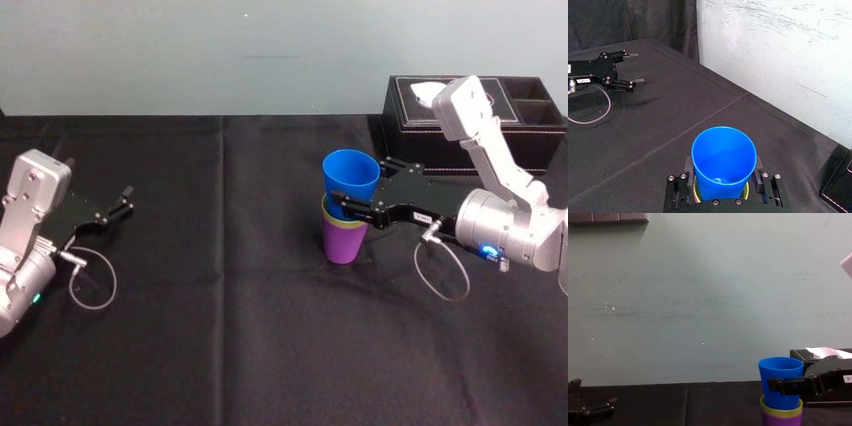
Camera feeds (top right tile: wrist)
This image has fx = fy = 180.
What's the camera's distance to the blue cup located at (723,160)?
The depth is 19.7cm.
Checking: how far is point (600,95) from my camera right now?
It's about 45.9cm away.
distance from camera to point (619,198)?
Looks like 26.9cm.
